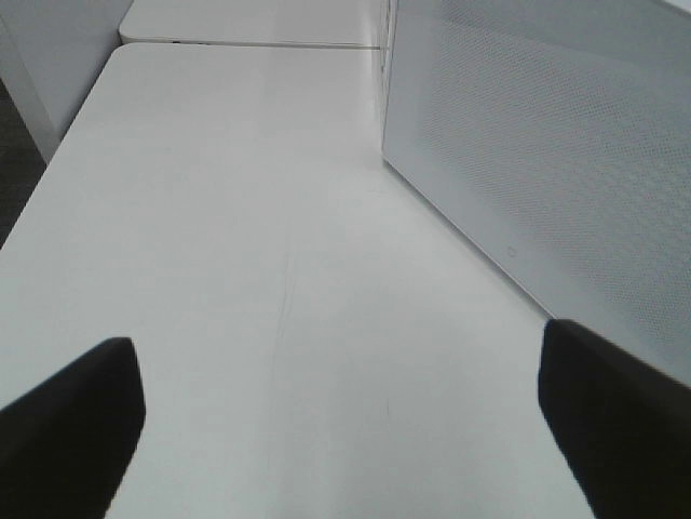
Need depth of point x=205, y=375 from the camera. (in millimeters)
I'd estimate 396 mm.

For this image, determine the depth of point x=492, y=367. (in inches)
It's roughly 15.9 in from the lens.

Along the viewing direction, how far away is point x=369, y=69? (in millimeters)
Somewhere near 681 mm.

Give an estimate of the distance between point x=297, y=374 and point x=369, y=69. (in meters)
Roughly 0.429 m in a straight line.

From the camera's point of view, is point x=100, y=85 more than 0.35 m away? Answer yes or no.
Yes.

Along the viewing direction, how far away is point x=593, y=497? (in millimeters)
103 mm or so.

